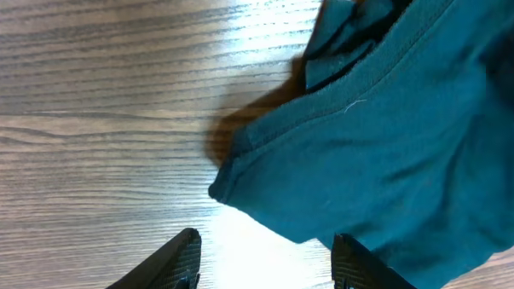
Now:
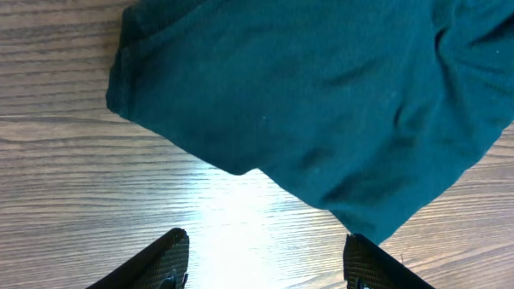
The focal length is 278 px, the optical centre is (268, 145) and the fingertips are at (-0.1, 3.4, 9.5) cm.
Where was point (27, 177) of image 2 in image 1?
[69, 170]
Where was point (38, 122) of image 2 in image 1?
[80, 117]
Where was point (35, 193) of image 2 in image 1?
[75, 185]
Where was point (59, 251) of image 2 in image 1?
[96, 241]
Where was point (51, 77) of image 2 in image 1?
[92, 74]
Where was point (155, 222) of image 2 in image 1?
[185, 217]
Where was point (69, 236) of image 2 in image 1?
[105, 227]
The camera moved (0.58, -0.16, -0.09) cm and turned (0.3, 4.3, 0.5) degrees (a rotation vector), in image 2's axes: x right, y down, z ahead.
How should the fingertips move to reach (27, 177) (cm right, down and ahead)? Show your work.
Same point in image 1: (69, 170)
Lens distortion: small
Corrected for the turn = (69, 170) rotated by (-0.3, -4.3, -0.5) degrees = (36, 175)
Parallax in x = 36 − 27 = 9 px, too small to triangulate
Depth ≈ 15.9 cm
Right of the camera ≈ -14.0 cm
Down from the camera ≈ 1.9 cm
Offset = (right, down, depth) − fingertips = (-14.0, 1.9, 15.9) − (-0.1, 3.4, 9.5) = (-13.9, -1.5, 6.4) cm
If I closed now, would that point be between the fingertips? no
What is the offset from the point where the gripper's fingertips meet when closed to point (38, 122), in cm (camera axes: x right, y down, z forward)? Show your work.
Same point in image 1: (80, 117)
Lens distortion: small
Corrected for the turn = (80, 117) rotated by (-0.3, -4.3, -0.5) degrees = (48, 119)
Parallax in x = 48 − 38 = 10 px
Pixels from centre = 48 − 268 = -220 px
Depth = (focal length × move right − pixels from centre × move ahead) ÷ parallax = (278 × 0.58 − (-220) × (-0.09)) ÷ 10 = (161.24 − 19.8) ÷ 10 = 141.44 ÷ 10 = 14.1 cm
Right of the camera = (x − centre x) × depth ÷ focal length = (38 − 268) × 14.1 ÷ 278 = -11.7 cm
Down from the camera = (y − centre y) × depth ÷ focal length = (122 − 145) × 14.1 ÷ 278 = -1.2 cm
Offset = (right, down, depth) − fingertips = (-11.7, -1.2, 14.1) − (-0.1, 3.4, 9.5) = (-11.6, -4.6, 4.6) cm
If I closed now, would that point be between the fingertips? no
